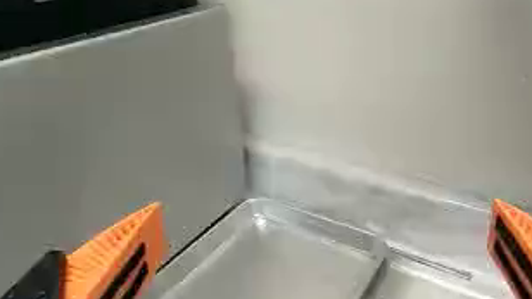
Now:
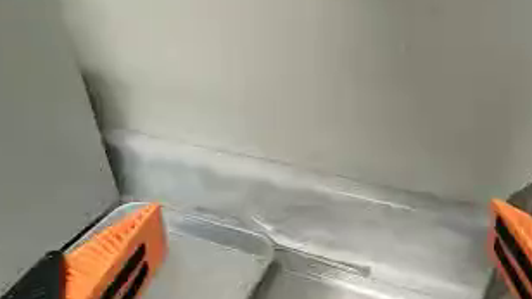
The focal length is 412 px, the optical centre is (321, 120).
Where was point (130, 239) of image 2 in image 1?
on the gripper
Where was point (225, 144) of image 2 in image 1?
[343, 152]
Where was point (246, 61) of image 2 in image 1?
[374, 80]
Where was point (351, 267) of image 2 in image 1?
[456, 271]
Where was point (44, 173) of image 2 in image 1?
[204, 163]
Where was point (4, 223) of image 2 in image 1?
[175, 199]
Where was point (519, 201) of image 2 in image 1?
out of view
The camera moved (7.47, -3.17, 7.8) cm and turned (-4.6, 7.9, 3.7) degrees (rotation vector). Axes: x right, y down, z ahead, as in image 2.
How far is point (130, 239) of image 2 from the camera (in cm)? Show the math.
Match in image 1: it moves with the camera, so can't triangulate
Depth: about 15.1 cm
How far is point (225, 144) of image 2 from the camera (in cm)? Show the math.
Match in image 1: (343, 152)
Lens distortion: small
Without the rotation = (343, 152) rotated by (4.6, -7.9, -3.7) degrees = (287, 119)
Disparity in x = 287 - 225 = 62 px
Pixels from centre = 287 - 321 = -34 px
Depth = (focal length * move right - pixels from centre * move ahead) / disparity = (412 * 7.47 - (-34) * 7.8) / 62 = (3077.64 - (-265.2)) / 62 = 3342.84 / 62 = 53.9 cm
